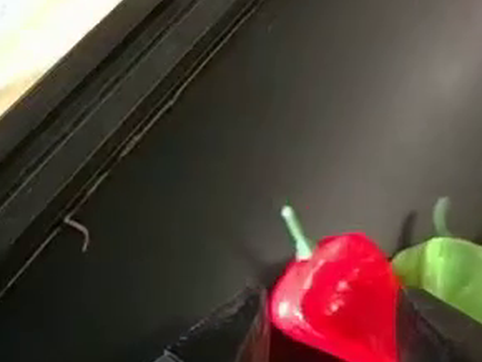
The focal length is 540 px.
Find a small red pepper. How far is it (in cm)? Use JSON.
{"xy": [336, 289], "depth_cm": 11.5}
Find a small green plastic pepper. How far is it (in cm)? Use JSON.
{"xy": [461, 271], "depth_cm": 12.6}
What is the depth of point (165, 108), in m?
0.138
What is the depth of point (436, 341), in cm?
8.3
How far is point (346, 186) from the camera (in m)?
0.149
